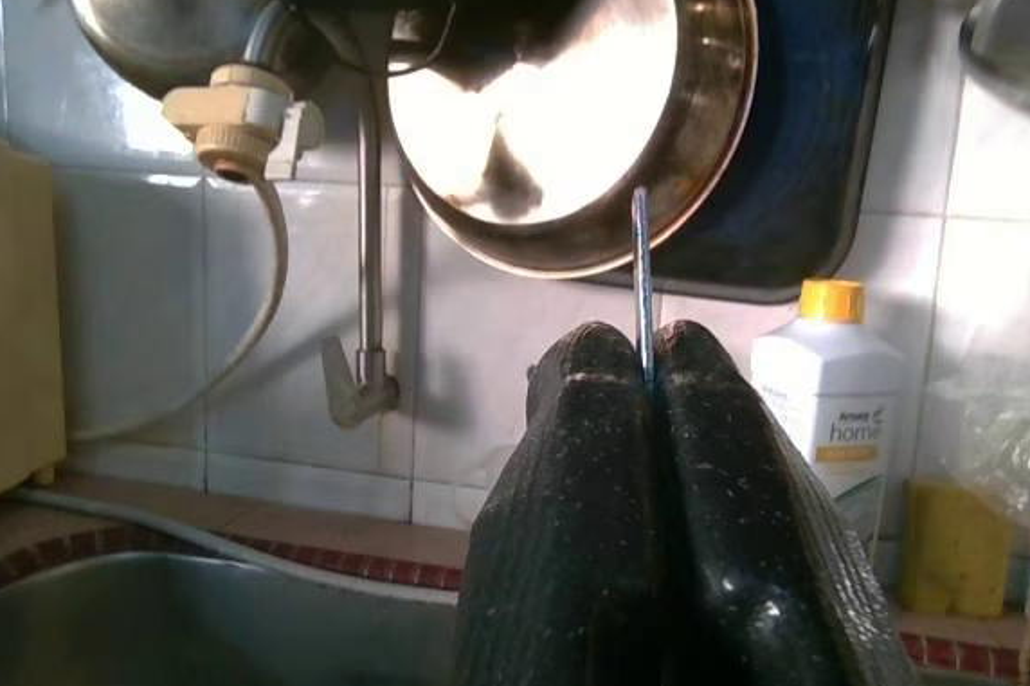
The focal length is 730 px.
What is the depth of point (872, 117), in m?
0.466
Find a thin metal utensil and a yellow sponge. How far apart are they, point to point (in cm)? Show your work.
Thin metal utensil: pixel (649, 359), depth ~ 9.1 cm
Yellow sponge: pixel (957, 548), depth ~ 49.4 cm
Difference across the image ~ 29.5 cm
Depth difference = 49.4 - 9.1 = 40.3 cm
Distance = sqrt(difference across the image**2 + depth difference**2) = sqrt(29.5**2 + 40.3**2) = 49.9 cm
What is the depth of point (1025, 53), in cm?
42.8
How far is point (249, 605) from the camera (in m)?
0.526
